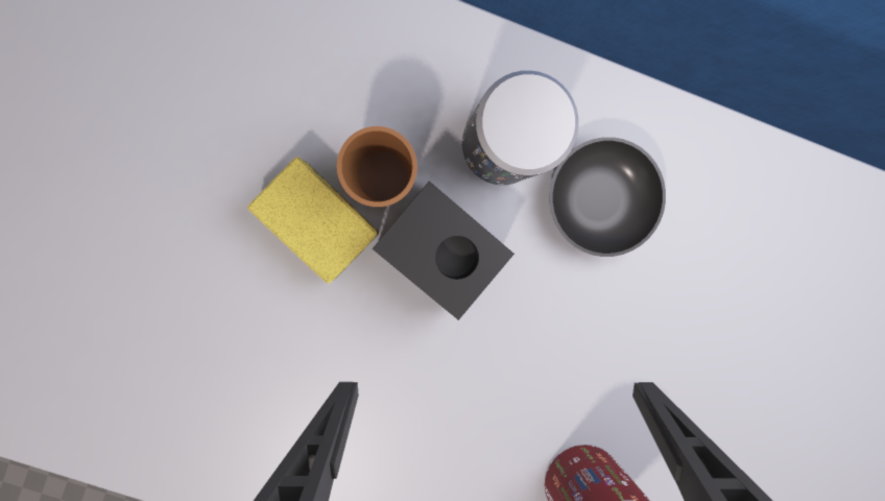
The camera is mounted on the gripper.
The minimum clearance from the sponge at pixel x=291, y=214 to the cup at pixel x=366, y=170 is 0.01 m.
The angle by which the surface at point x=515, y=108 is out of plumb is 90°.
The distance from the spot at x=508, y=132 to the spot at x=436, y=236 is 0.10 m.
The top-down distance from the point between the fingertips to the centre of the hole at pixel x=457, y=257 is 0.02 m.
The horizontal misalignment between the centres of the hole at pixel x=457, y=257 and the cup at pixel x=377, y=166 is 0.09 m.
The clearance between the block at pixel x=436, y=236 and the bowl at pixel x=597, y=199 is 0.05 m.
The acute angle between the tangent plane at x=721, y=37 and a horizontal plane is 90°.
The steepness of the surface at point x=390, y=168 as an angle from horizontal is 0°.
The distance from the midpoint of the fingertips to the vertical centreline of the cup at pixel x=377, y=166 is 0.09 m.
